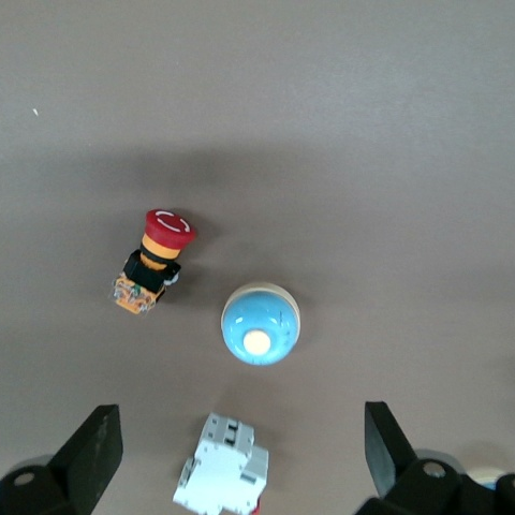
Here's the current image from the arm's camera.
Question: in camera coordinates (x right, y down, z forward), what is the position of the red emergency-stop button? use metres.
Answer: (-0.087, 0.011, 0.309)

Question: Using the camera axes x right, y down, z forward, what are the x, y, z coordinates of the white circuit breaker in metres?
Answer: (-0.037, 0.175, 0.348)

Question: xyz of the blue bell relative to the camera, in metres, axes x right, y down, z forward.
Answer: (-0.006, 0.048, 0.305)

